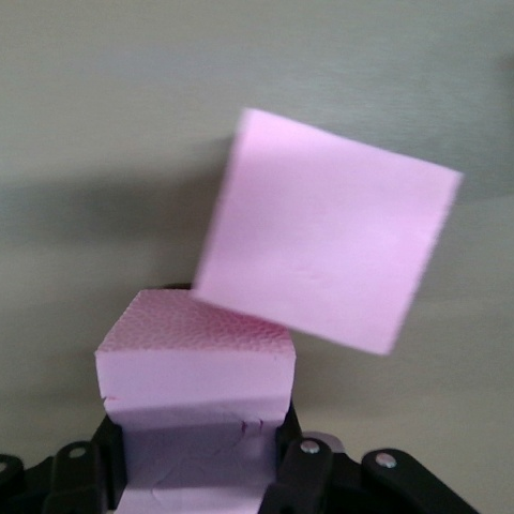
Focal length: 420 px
### The pale pink block at (328, 220) less wide than 4.7cm?
no

### I'd like the distance from the camera to the pale pink block at (328, 220).
Somewhere near 11.8cm.

